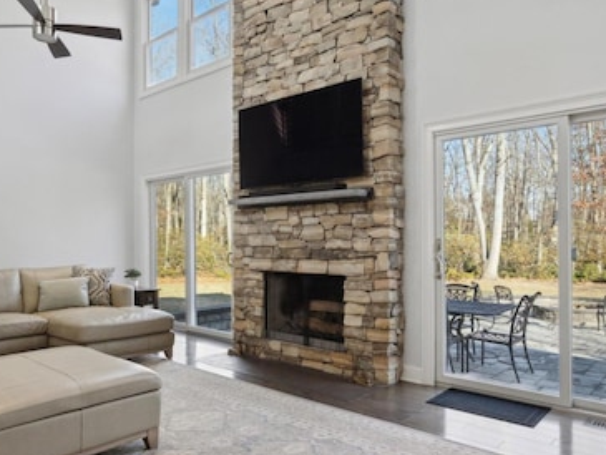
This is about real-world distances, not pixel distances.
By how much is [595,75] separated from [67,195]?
5.59m

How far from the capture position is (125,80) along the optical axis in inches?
273

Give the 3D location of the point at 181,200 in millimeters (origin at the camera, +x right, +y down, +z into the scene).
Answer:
(-1603, -358, 6498)

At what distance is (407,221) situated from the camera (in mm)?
4422

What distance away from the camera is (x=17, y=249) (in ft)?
18.7

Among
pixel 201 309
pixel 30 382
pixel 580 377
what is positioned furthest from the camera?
pixel 201 309

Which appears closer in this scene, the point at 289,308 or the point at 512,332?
the point at 512,332

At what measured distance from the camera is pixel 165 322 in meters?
4.91

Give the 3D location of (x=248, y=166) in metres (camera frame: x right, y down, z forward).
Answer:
(-0.58, -0.62, 5.16)

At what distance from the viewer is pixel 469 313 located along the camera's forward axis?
421 centimetres

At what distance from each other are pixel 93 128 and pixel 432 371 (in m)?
5.11

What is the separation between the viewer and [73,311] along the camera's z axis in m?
4.86

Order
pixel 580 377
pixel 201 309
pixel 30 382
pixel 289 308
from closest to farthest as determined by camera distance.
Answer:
pixel 30 382, pixel 580 377, pixel 289 308, pixel 201 309

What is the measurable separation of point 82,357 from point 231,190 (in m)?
3.10

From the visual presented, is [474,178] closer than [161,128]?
Yes

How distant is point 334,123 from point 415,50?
34.4 inches

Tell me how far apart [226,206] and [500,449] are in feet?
12.7

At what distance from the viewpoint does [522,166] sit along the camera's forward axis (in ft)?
13.2

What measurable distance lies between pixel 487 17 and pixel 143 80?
15.4 feet

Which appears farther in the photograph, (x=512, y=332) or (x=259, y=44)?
(x=259, y=44)

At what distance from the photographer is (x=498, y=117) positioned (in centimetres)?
400

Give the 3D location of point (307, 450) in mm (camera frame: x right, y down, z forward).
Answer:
(15, 1264, 2884)

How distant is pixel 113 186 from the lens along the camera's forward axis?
265 inches
